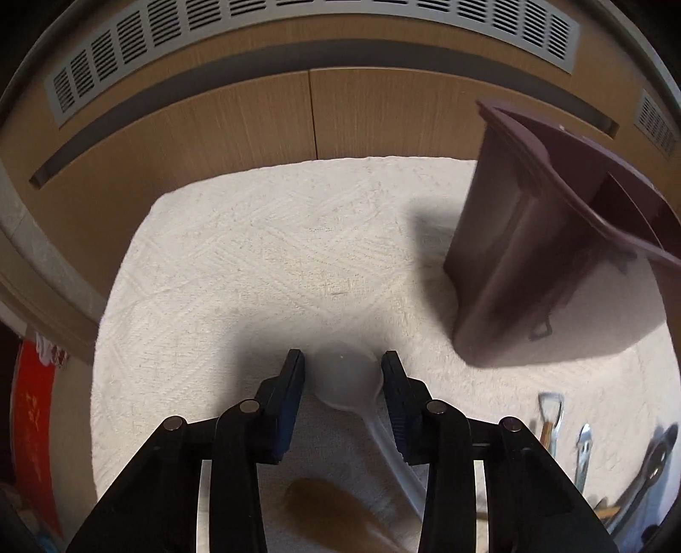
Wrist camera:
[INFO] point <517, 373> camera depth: 11.3 cm.
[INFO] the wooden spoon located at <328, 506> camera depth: 8.4 cm.
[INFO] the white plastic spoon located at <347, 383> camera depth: 11.2 cm.
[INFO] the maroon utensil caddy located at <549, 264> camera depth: 5.6 cm.
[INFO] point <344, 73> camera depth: 16.3 cm.
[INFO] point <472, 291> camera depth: 11.4 cm.
